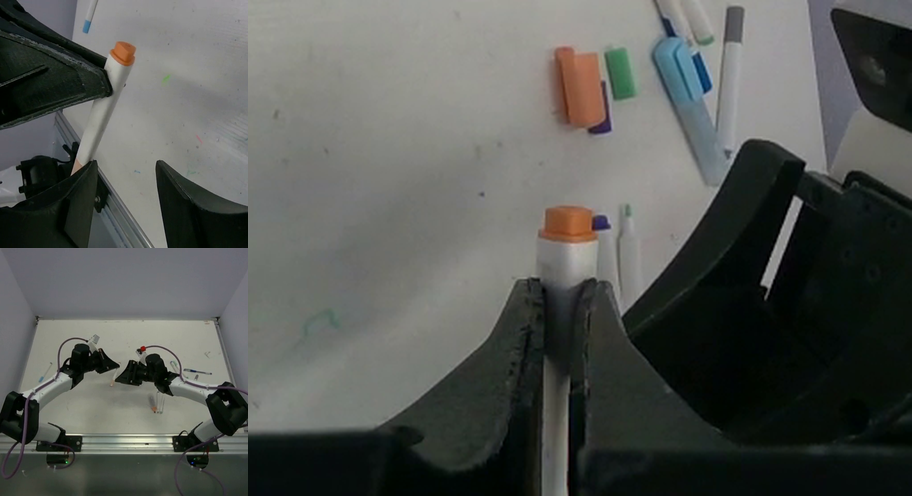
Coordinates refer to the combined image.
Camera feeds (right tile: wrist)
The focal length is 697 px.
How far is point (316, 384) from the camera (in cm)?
26.8
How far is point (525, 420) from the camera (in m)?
0.08
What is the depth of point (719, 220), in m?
0.21
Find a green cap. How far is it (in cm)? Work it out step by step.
Pixel: (621, 72)
Endpoints: (615, 49), (627, 98)
Size in pixels = sqrt((627 - 615)**2 + (98 - 49)**2) = 50 px
True size ~ 3.0 cm
Distance from the camera = focal length * true size / size in pixels = 697 * 3.0 / 50 = 41.8 cm
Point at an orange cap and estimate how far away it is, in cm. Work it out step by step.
Pixel: (577, 86)
Endpoints: (578, 53), (582, 129)
Size in pixels = sqrt((582 - 578)**2 + (129 - 53)**2) = 76 px
True size ~ 4.1 cm
Distance from the camera = focal length * true size / size in pixels = 697 * 4.1 / 76 = 37.6 cm
